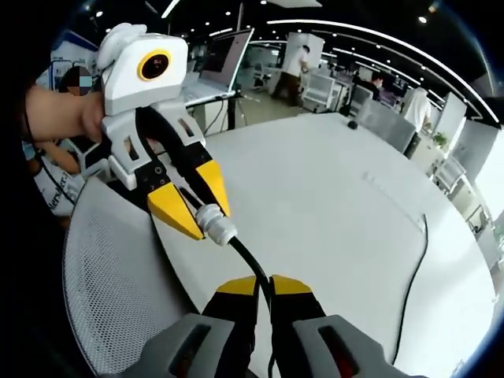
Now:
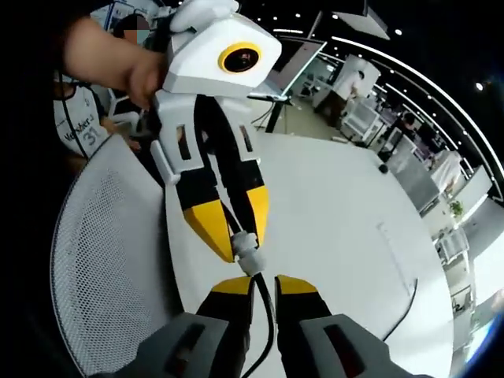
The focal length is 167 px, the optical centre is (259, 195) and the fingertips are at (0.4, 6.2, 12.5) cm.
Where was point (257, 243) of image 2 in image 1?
[222, 213]
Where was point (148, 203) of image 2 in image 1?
[139, 229]
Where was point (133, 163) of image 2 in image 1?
[114, 197]
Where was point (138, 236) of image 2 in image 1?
[138, 259]
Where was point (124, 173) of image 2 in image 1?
[109, 209]
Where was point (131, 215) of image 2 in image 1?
[127, 242]
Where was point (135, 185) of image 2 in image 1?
[122, 217]
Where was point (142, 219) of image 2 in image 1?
[138, 243]
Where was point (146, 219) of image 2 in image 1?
[142, 242]
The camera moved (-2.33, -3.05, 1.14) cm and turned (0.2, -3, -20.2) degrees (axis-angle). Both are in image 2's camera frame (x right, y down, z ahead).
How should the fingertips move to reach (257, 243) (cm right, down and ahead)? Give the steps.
Match in image 1: (222, 213)
Lens distortion: small
Corrected for the turn = (222, 213) rotated by (-0.2, 3, 20.2) degrees = (227, 201)
Disparity in y = 201 − 243 = -42 px
Pixels from centre = 201 − 195 = 6 px
Depth = (focal length × move down − pixels from centre × move ahead) / disparity = (167 × (-3.05) − 6 × 1.14) / (-42) = (-509.35 − 6.84) / (-42) = -516.19 / (-42) = 12.3 cm
Right of the camera ≈ -0.1 cm
Down from the camera ≈ 3.7 cm
Offset = (right, down, depth) − fingertips = (-0.1, 3.7, 12.3) − (0.4, 6.2, 12.5) = (-0.5, -2.5, -0.2) cm
Between the fingers? no
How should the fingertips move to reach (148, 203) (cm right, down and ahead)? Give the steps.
Match in image 1: (139, 229)
Lens distortion: too large to triangulate
Estimated depth ≈ 25.9 cm
Right of the camera ≈ -20.4 cm
Down from the camera ≈ 1.5 cm
Offset = (right, down, depth) − fingertips = (-20.4, 1.5, 25.9) − (0.4, 6.2, 12.5) = (-20.8, -4.7, 13.4) cm
Between the fingers? no
